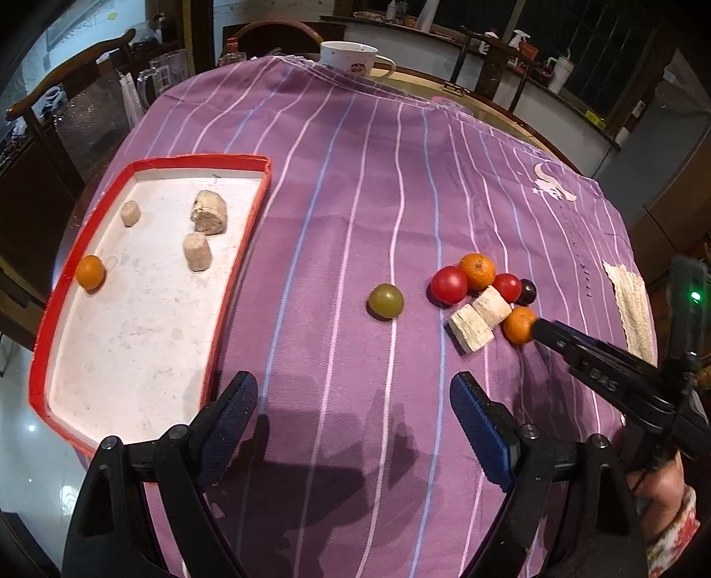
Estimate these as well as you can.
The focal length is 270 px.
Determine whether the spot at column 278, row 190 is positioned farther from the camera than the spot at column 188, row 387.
Yes
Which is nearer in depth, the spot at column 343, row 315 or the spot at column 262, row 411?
The spot at column 262, row 411
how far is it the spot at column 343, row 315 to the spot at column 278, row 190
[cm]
15.2 centimetres
